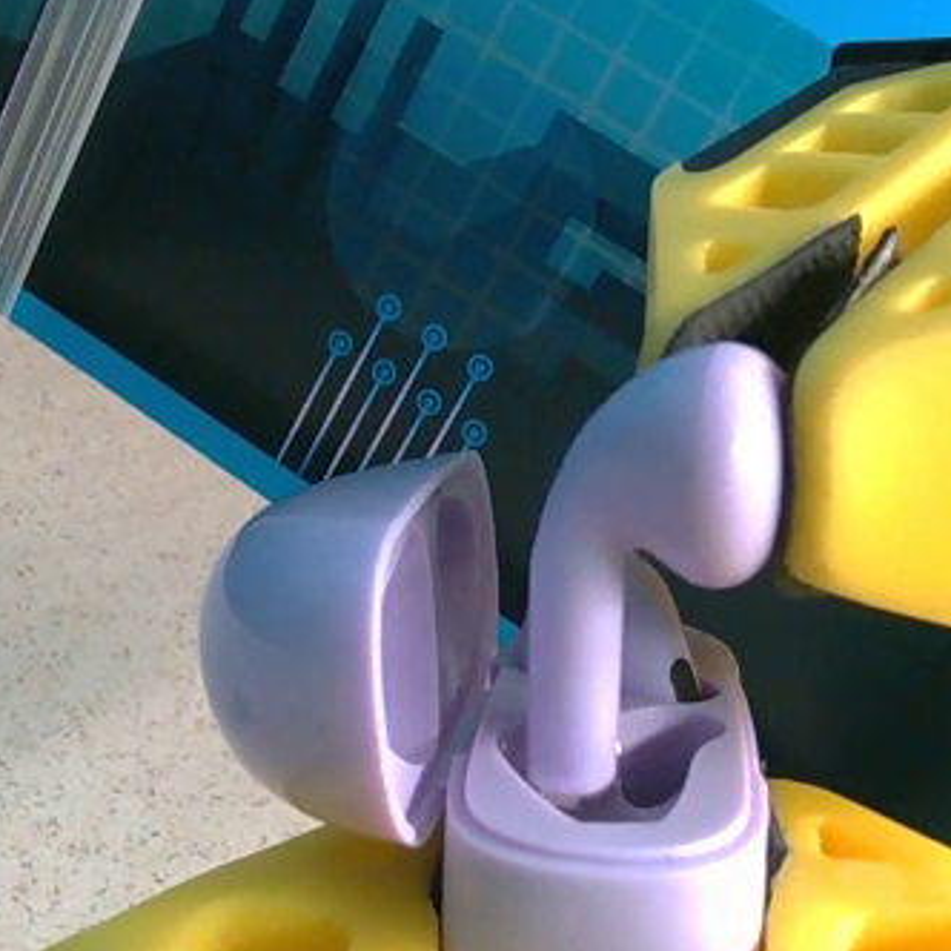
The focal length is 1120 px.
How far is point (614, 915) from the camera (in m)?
0.061
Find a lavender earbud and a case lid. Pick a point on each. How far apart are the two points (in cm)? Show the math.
Lavender earbud: at (660, 537), depth: about 6.9 cm
Case lid: at (348, 648), depth: about 6.4 cm
Offset across the image: about 1.9 cm
Depth offset = 6.9 - 6.4 = 0.5 cm
Distance = sqrt(offset across the image^2 + depth offset^2) = sqrt(1.9^2 + 0.5^2) = 2.0 cm
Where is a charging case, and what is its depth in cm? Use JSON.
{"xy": [602, 909], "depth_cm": 6.1}
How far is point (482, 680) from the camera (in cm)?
8.1
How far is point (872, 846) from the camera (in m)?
0.077
